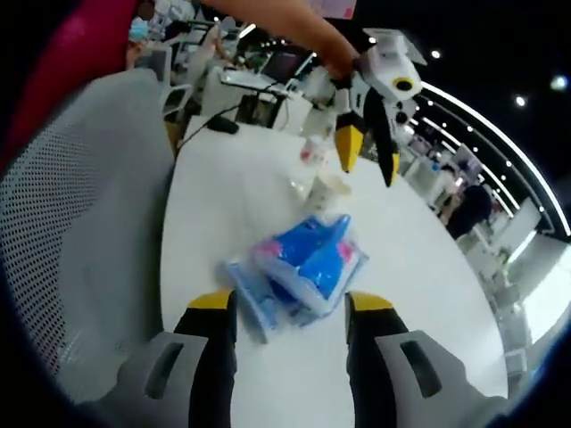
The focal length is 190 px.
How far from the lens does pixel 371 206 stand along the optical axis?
51.5cm

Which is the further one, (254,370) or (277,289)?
(277,289)

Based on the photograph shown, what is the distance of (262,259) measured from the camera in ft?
0.647

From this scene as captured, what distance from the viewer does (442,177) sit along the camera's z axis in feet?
5.878

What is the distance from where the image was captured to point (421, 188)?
6.845 feet

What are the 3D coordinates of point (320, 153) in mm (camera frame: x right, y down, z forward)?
(63, -113, 359)

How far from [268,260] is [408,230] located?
1.691ft

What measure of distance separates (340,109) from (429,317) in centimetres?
42.9

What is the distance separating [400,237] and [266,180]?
387 millimetres

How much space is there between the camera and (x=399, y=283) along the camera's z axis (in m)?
0.316

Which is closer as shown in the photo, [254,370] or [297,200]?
[254,370]

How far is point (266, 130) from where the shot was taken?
628 millimetres

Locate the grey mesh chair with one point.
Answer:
(80, 214)

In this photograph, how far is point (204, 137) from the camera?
42.6 centimetres

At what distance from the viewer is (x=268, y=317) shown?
0.580ft

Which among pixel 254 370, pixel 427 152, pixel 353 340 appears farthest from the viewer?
pixel 427 152

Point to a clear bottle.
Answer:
(309, 165)

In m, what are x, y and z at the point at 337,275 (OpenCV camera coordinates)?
(0.059, 0.077, 0.213)

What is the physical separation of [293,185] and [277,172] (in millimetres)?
51
